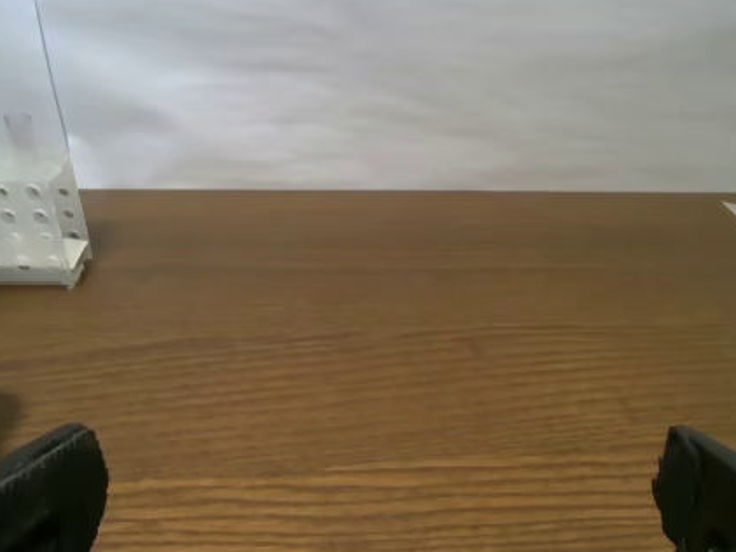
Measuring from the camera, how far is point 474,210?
0.61 meters

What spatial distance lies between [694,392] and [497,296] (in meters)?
0.16

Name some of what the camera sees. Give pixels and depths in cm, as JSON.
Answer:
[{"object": "pale backdrop", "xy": [432, 70], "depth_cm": 57.8}]

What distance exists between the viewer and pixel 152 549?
0.866ft

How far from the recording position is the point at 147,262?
1.588ft

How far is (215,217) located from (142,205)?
0.259 ft

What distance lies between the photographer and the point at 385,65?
570 mm

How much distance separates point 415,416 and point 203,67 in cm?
39.8

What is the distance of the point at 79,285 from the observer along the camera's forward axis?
17.63 inches

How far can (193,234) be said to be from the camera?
530mm

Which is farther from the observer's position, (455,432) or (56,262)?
(56,262)

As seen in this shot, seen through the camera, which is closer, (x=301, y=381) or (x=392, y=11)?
(x=301, y=381)

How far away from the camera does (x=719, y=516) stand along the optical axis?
0.08m

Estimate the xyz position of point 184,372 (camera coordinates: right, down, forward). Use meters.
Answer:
(-0.118, 0.063, 0.370)

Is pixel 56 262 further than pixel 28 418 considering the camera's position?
Yes

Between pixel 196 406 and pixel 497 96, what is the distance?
0.44 m

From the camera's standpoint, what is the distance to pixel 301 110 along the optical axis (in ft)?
1.92

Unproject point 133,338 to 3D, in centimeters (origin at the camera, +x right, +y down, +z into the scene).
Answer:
(-16.2, 4.3, 39.7)
